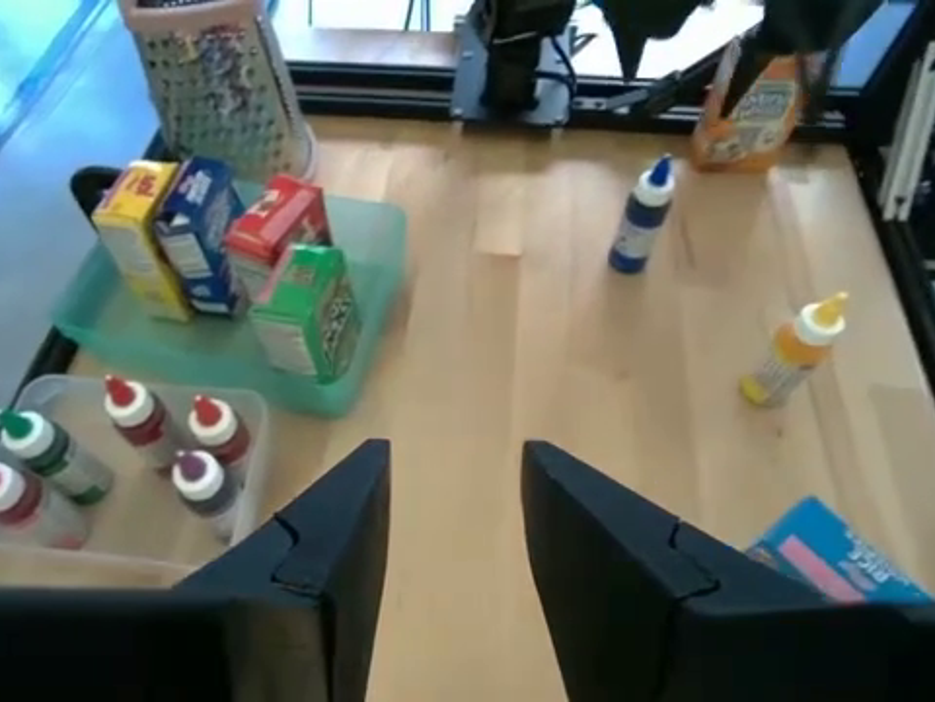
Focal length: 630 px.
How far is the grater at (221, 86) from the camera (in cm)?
57.4
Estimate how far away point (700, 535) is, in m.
0.07
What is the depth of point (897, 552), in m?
0.43
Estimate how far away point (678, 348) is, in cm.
53.0
